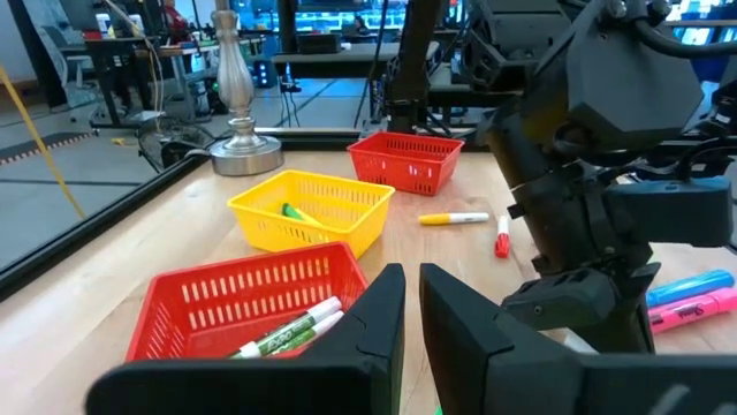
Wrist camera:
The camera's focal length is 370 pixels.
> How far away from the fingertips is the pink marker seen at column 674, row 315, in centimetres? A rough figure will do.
31 centimetres
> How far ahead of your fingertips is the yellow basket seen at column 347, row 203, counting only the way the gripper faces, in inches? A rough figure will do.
13 inches
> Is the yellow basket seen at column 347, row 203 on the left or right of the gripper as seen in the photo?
Left
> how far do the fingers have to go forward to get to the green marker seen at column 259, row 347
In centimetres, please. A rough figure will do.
13 centimetres
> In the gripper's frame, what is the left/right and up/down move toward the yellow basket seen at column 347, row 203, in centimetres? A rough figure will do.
Left: 4 centimetres and down: 9 centimetres
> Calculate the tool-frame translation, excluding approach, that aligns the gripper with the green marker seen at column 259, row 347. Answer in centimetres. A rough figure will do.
Left: 9 centimetres and down: 13 centimetres
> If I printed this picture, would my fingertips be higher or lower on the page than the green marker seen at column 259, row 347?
Higher
